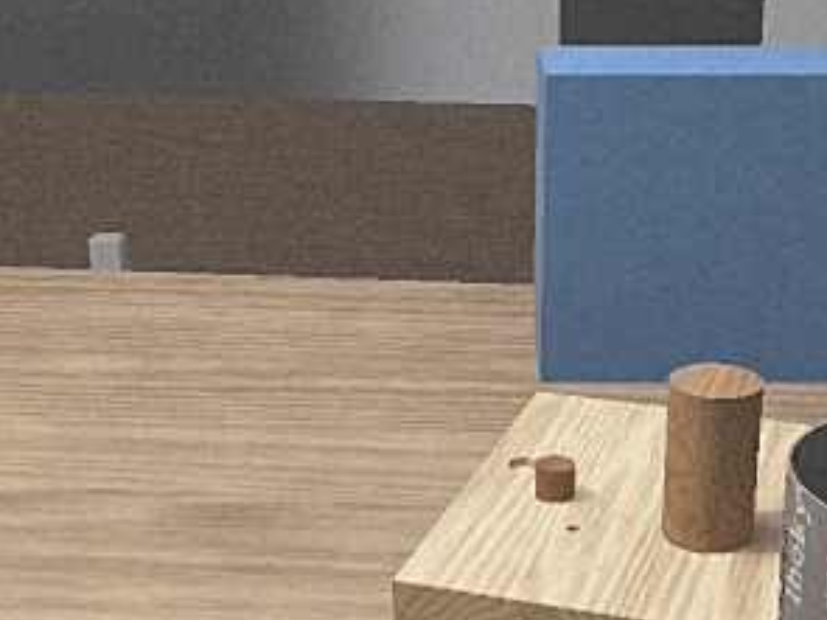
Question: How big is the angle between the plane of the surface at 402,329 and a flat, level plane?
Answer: 0 deg.

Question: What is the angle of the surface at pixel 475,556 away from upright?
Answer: 90 deg.

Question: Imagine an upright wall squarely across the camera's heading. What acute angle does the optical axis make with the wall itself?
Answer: 71 deg.

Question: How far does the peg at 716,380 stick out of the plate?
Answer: 2.2 inches.

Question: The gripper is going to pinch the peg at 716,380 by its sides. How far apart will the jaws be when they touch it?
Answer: 1.2 inches.

